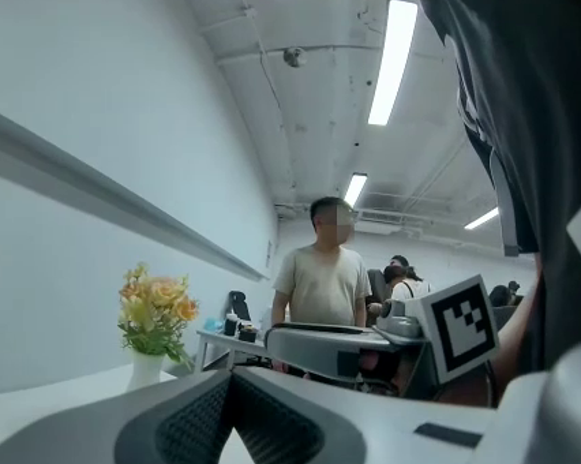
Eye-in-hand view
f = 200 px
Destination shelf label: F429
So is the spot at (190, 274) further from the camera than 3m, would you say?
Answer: No.
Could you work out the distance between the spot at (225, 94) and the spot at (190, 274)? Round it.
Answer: Approx. 1.8m.
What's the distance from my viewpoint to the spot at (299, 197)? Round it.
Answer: Approx. 4.9m.
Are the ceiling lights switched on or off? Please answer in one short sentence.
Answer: The ceiling lights are switched on.
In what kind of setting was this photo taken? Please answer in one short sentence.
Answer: The photo was taken in an indoor room with white walls and tables.
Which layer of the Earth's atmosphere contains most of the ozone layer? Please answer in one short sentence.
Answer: The stratosphere contains most of the ozone layer.
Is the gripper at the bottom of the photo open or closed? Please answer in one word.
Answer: Closed
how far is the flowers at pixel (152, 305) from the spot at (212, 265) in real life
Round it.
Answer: Approx. 1.9m.
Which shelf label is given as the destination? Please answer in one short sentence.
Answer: The destination shelf label is F429.
